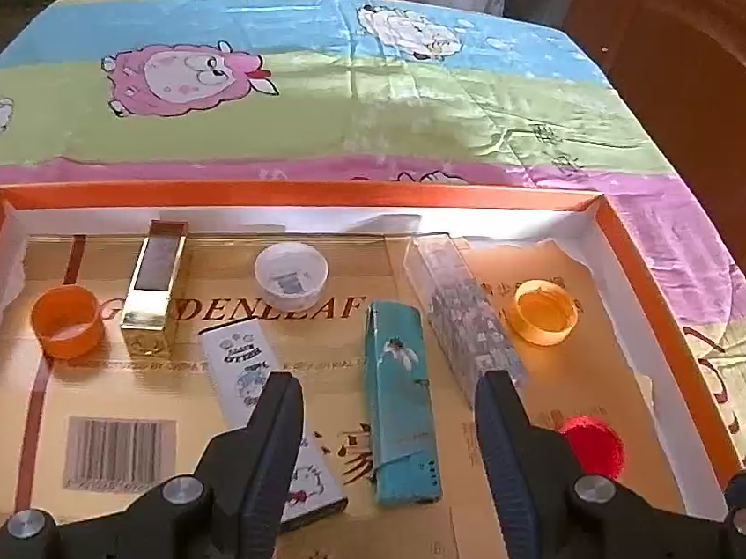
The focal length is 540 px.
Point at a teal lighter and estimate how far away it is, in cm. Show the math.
Location: (399, 407)
Endpoints: (366, 405), (431, 399)
Size in pixels = √((431 − 366)² + (405 − 399)²) = 65 px
Real size ≈ 2.3 cm
Distance from the camera = focal length × real size ÷ size in pixels = 540 × 2.3 ÷ 65 = 19.1 cm
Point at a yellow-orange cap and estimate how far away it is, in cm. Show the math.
Location: (544, 312)
Endpoints: (512, 300), (574, 328)
Size in pixels = √((574 − 512)² + (328 − 300)²) = 68 px
Real size ≈ 3.1 cm
Distance from the camera = focal length × real size ÷ size in pixels = 540 × 3.1 ÷ 68 = 24.6 cm
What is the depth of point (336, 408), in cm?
19.1
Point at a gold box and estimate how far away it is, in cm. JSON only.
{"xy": [157, 288], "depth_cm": 19.3}
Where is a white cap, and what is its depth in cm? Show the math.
Location: (291, 270)
Endpoints: (254, 277), (328, 277)
Size in pixels = 328 − 254 = 74 px
Real size ≈ 3.1 cm
Distance from the camera = focal length × real size ÷ size in pixels = 540 × 3.1 ÷ 74 = 22.6 cm
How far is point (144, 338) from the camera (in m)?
0.183
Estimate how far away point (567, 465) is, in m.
0.086
